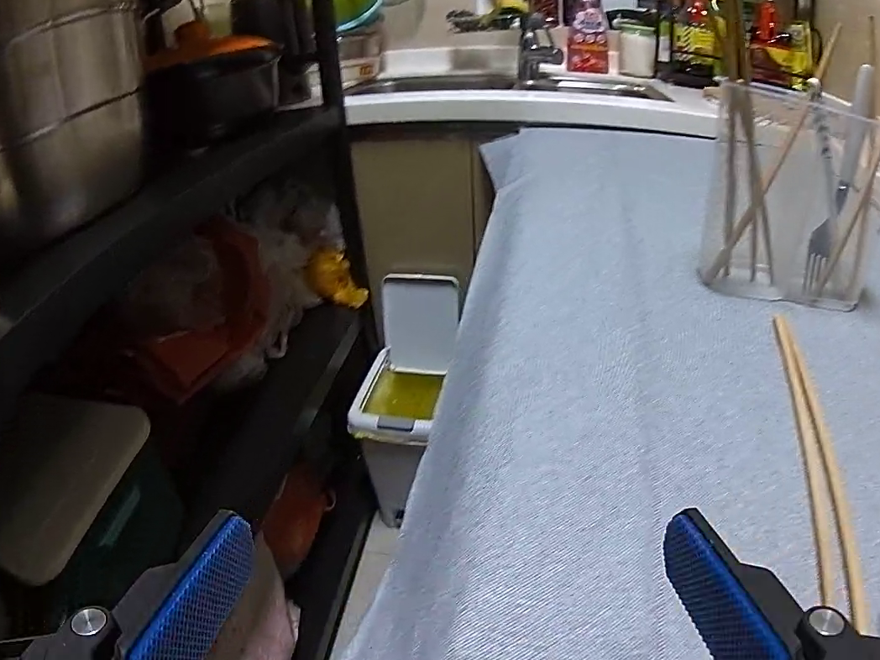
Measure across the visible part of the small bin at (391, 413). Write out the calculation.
Actual size ≈ 41.7 cm
Opposite edges: (374, 487), (428, 275)
Size in pixels = √((428 - 374)² + (487 - 275)²) = 219 px
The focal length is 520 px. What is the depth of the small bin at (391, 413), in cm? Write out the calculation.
Distance = focal length · actual size / size in pixels = 520 · 41.7 / 219 = 99.0 cm
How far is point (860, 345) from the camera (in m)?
0.287
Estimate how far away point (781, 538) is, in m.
0.182
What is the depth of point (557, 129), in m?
0.739
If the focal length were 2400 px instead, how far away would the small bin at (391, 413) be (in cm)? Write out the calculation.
Distance = focal length · actual size / size in pixels = 2400 · 41.7 / 219 = 457.0 cm
